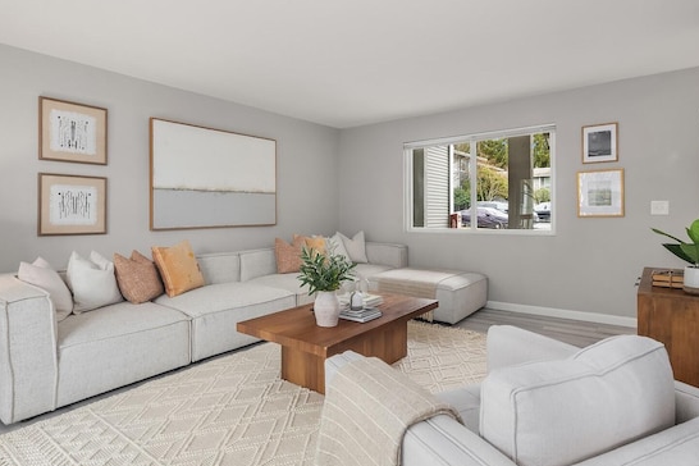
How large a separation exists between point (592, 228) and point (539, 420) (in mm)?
4180

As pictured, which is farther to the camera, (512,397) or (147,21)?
(147,21)

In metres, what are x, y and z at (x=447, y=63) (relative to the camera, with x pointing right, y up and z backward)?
(0.83, 1.43, -3.60)

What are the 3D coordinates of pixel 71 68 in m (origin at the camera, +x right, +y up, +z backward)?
(-2.30, 1.36, -3.41)

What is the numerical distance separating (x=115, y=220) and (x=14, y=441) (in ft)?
6.90

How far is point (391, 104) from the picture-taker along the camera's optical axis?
16.1ft

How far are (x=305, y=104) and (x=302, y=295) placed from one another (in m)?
2.28

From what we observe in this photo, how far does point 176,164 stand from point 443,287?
2.97 meters

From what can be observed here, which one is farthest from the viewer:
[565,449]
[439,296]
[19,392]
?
[439,296]

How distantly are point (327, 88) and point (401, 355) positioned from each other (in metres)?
2.72

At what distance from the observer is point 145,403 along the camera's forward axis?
2431 millimetres

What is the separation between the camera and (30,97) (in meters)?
3.18

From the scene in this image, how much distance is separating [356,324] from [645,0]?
268cm

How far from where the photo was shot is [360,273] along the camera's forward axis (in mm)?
4993

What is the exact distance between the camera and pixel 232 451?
1.97 metres

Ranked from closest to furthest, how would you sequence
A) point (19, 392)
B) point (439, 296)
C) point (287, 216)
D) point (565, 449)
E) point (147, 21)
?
point (565, 449) → point (19, 392) → point (147, 21) → point (439, 296) → point (287, 216)

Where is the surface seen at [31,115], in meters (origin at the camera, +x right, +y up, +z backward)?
(-2.48, 0.91, -3.19)

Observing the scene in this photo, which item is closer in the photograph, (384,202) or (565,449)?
(565,449)

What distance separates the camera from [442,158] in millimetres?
5546

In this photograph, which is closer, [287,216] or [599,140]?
[599,140]

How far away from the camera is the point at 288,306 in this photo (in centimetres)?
382

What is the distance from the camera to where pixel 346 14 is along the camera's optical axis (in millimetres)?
2704

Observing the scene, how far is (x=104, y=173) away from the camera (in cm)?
364
